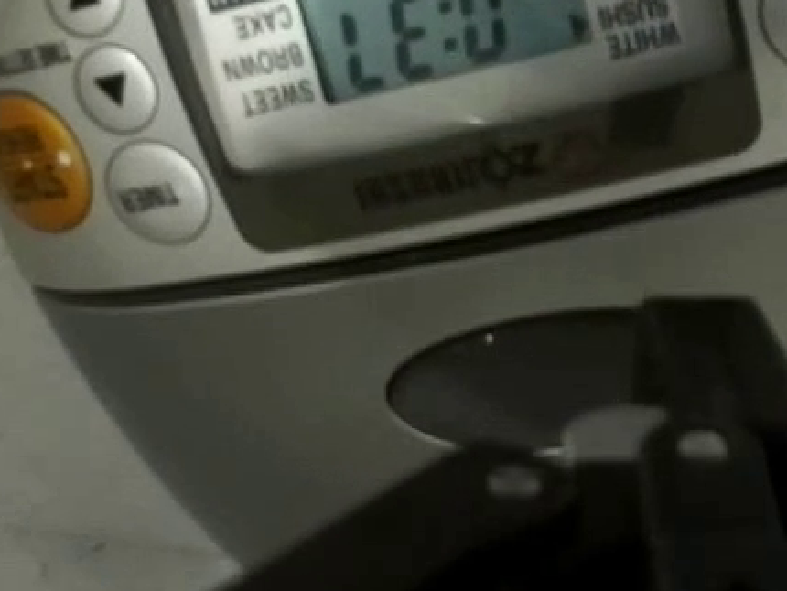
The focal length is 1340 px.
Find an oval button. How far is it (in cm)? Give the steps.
Pixel: (39, 167)
Opposite edges: (1, 94), (69, 230)
Span in the image = √((69 − 1)² + (230 − 94)²) = 152 px
Physical span ≈ 2.5 cm
Distance = focal length × physical span / span in the image = 1340 × 2.5 / 152 = 22.0 cm
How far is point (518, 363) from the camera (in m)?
0.23
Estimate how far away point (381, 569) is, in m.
0.11
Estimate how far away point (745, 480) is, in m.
0.12
